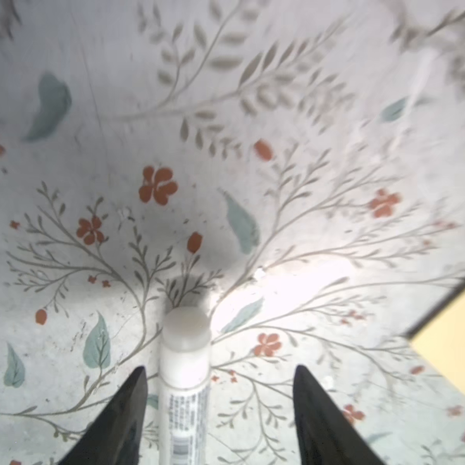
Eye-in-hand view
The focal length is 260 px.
Input: gripper has to go left to reach the tube at <184, 362>? Answer in JSON.
Output: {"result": true}
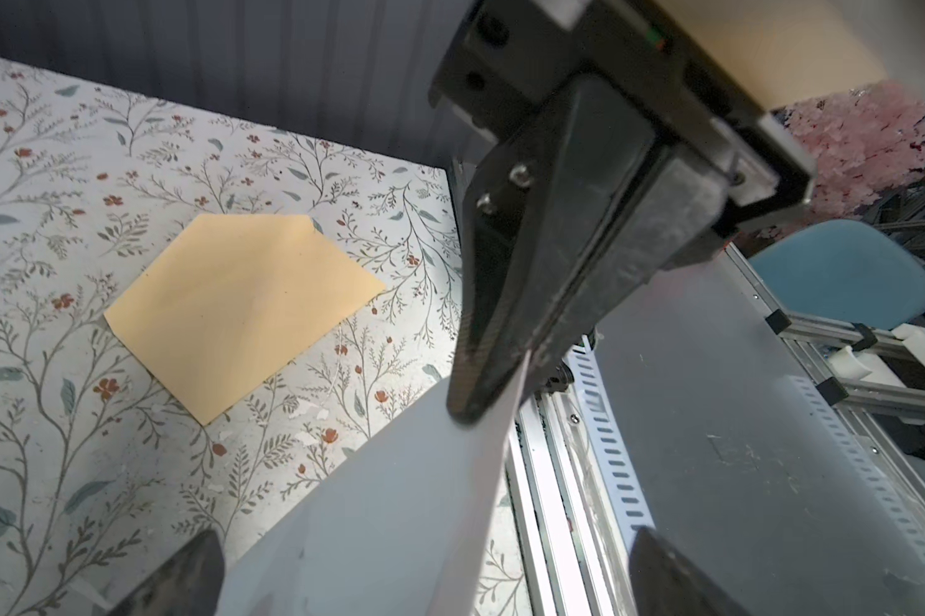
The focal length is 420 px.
Input: gripper has to go left to reach the kraft envelope? Answer in JSON.
Output: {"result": true}
